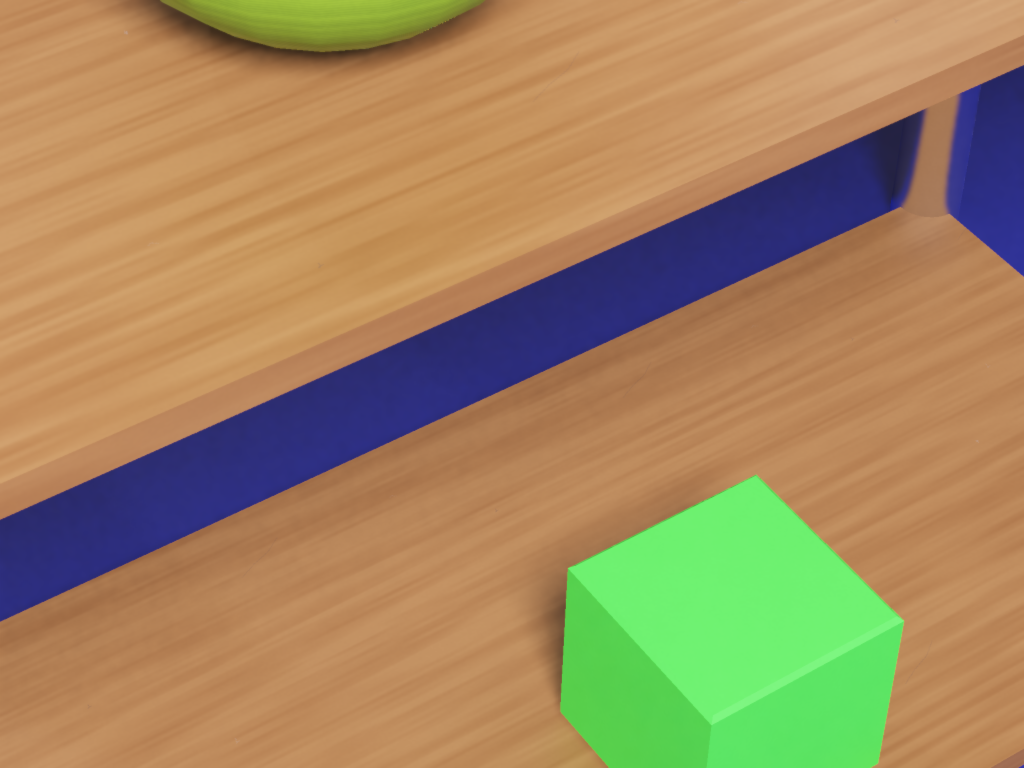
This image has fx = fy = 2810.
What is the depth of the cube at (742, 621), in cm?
58.2
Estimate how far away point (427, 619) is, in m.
0.628
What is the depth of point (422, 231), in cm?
40.6
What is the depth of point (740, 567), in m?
0.576
